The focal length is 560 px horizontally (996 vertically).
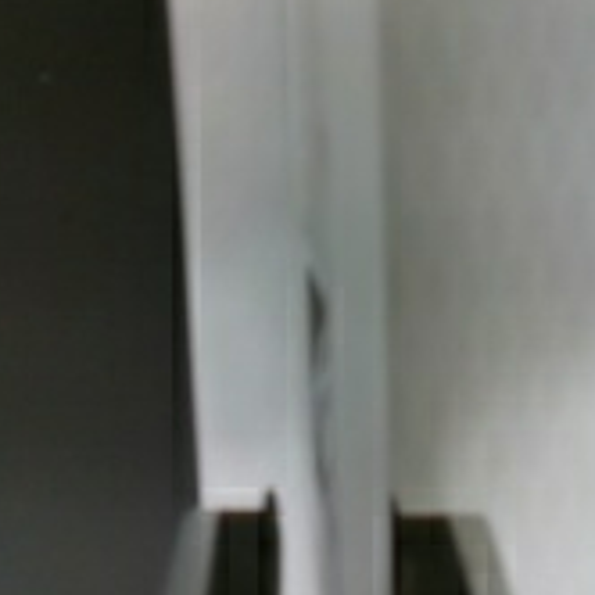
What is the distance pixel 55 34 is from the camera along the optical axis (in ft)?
0.401

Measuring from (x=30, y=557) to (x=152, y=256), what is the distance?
5.3 cm

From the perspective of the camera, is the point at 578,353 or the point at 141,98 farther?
the point at 141,98

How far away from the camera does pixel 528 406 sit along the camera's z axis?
0.087 m

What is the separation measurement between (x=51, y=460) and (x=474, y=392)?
3.86 inches

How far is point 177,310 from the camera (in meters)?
0.128

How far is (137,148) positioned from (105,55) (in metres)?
0.013

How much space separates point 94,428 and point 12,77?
4.8 cm

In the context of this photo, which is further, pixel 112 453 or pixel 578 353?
pixel 112 453

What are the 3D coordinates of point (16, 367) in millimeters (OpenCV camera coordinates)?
(-66, 9, 133)

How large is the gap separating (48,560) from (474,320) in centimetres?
10.6

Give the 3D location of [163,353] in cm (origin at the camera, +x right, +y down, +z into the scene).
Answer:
(-3.1, 0.7, 12.9)

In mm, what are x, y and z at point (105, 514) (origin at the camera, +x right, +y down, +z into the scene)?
(-45, 29, 135)

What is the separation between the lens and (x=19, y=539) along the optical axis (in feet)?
0.452

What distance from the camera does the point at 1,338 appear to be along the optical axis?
13.2 centimetres

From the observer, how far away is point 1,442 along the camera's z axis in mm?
135

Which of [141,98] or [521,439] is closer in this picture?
[521,439]

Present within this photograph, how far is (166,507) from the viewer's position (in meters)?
0.133

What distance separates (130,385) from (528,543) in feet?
0.280

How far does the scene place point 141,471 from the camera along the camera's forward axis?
13.3 centimetres

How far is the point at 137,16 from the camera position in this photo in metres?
0.120
